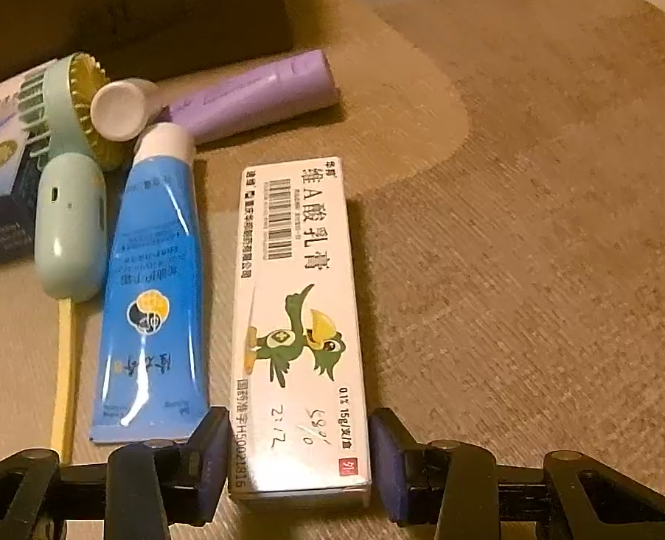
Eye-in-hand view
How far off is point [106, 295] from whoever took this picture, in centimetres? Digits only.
20.9

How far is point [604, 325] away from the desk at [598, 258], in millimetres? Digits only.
29

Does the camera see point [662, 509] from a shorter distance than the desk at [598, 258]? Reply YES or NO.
YES.

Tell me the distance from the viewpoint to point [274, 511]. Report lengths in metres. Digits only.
0.159

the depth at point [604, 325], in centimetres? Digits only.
17.9

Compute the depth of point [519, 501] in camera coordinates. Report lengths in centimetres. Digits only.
8.7

